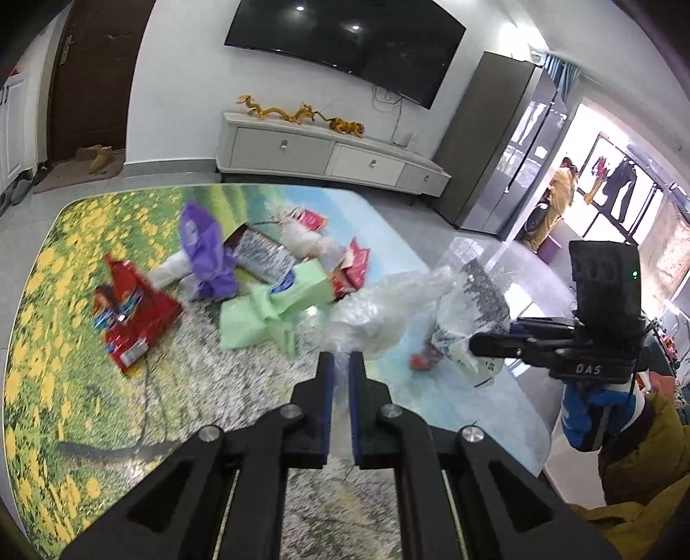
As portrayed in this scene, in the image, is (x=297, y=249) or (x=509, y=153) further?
(x=509, y=153)

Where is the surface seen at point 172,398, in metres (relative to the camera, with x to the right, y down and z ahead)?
(-0.128, 0.082, 0.158)

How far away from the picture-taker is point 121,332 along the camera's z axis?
0.150m

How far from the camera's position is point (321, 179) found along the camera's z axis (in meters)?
1.530

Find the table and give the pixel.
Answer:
(64,387)

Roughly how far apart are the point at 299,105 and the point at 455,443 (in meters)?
1.745

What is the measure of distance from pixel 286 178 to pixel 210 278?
1516mm

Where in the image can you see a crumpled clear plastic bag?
[379,315]

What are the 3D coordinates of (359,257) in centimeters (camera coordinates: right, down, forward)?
(2.2, -4.0, 32.5)

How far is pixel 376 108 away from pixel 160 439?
6.654 ft

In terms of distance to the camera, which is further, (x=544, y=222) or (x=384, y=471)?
(x=544, y=222)

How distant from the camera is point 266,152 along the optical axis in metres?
1.229

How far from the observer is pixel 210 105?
108.1 cm

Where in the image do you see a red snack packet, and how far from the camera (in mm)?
[133, 318], 155 mm

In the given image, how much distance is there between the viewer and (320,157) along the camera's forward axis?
1.407 meters

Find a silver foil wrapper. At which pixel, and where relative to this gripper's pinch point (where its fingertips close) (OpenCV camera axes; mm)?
[263,256], offset (-80, -70, 132)

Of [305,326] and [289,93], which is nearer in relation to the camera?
[305,326]

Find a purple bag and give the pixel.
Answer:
(206, 254)

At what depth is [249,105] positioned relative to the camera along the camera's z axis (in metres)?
1.097

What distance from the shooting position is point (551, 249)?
2872mm

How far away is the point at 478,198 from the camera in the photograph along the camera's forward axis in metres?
1.869

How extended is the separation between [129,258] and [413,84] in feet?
6.623

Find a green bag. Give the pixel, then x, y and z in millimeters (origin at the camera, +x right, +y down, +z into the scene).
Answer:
(272, 310), at (-58, 17, 215)
